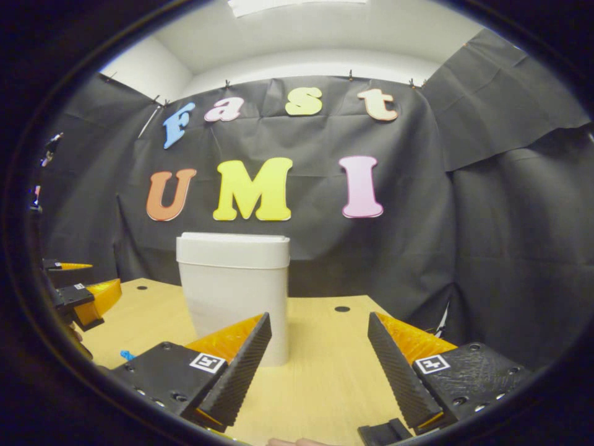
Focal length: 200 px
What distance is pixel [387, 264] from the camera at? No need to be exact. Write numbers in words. seventy-five centimetres
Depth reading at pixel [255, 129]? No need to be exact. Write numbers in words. eighty-five centimetres
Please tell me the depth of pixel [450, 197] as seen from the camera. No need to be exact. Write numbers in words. sixty-eight centimetres
